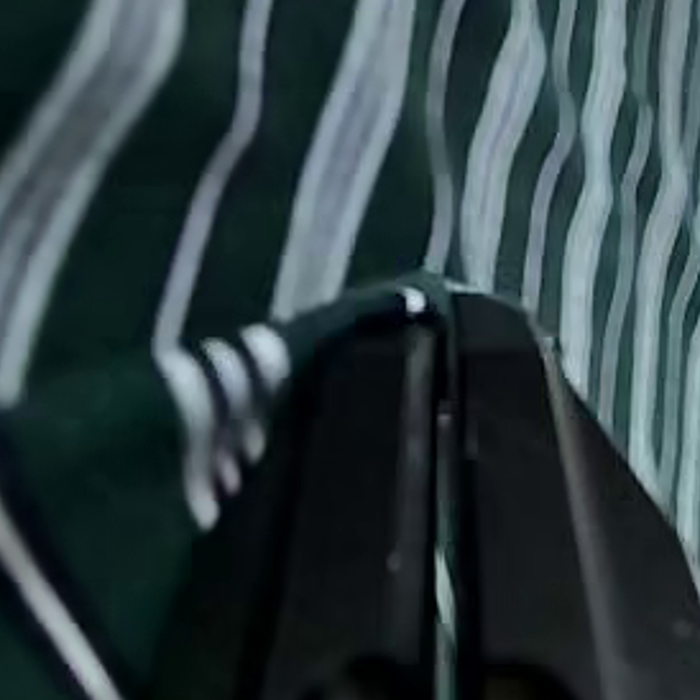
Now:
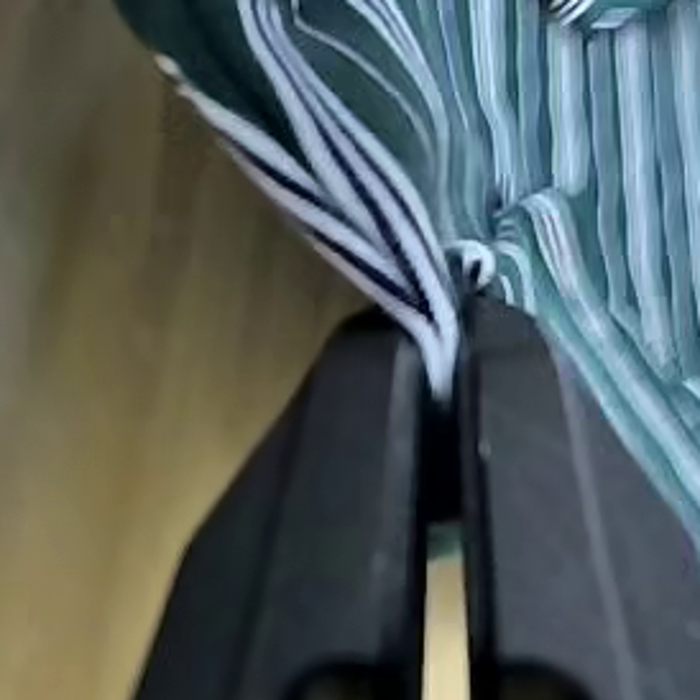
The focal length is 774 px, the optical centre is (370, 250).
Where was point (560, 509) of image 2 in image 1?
on the gripper
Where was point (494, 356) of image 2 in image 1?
on the gripper
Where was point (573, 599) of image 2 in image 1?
on the gripper
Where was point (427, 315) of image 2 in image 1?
moved
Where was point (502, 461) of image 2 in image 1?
on the gripper
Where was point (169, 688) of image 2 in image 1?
on the gripper
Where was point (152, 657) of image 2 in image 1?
on the gripper
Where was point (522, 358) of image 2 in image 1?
on the gripper
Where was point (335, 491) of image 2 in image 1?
on the gripper
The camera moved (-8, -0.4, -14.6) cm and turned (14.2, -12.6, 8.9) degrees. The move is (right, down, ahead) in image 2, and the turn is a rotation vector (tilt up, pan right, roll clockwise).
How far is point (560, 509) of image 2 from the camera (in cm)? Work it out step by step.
Match in image 1: it moves with the camera, so can't triangulate
Estimated depth: about 6.3 cm
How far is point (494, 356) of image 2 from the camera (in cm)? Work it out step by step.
Match in image 1: it moves with the camera, so can't triangulate
Estimated depth: about 7.6 cm
